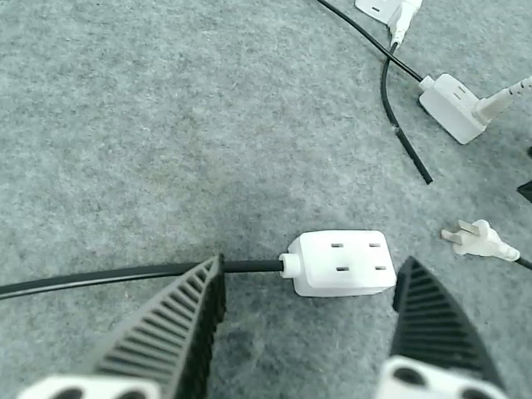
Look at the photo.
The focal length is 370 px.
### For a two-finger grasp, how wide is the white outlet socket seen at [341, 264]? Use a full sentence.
To fit around the white outlet socket seen at [341, 264], the fingers should spread 0.032 m.

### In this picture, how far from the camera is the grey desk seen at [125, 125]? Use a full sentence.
Seen from the camera, the grey desk seen at [125, 125] lies at a depth of 0.199 m.

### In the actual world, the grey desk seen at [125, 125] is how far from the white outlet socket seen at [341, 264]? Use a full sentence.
A string stretched from the grey desk seen at [125, 125] to the white outlet socket seen at [341, 264] would measure 0.132 m.

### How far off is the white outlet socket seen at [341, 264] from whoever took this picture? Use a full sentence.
The camera is separated from the white outlet socket seen at [341, 264] by 0.178 m.

